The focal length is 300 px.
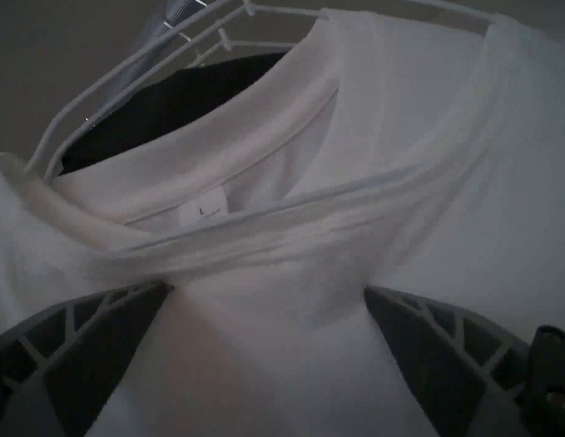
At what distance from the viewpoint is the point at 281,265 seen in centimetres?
12.1

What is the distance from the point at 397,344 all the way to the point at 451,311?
0.021m

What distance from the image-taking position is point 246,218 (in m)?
0.116

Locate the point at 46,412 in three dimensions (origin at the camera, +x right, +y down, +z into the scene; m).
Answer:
(-0.050, 0.043, 0.053)

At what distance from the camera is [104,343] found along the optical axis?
0.255 ft

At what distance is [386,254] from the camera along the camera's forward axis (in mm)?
124

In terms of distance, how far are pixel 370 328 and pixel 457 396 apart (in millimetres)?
55

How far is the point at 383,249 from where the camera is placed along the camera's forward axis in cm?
12.3

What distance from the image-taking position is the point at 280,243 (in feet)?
0.394

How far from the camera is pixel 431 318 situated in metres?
0.081

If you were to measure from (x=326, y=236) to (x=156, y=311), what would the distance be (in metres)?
0.072

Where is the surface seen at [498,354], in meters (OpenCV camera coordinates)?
(0.050, 0.031, 0.064)

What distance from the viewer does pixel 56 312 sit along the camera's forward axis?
0.238ft

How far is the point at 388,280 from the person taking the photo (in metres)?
0.124

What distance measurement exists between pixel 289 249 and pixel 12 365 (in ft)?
0.310

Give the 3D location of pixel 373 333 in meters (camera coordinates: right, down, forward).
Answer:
(0.036, 0.046, 0.119)

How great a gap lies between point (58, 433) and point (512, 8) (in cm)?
50.5
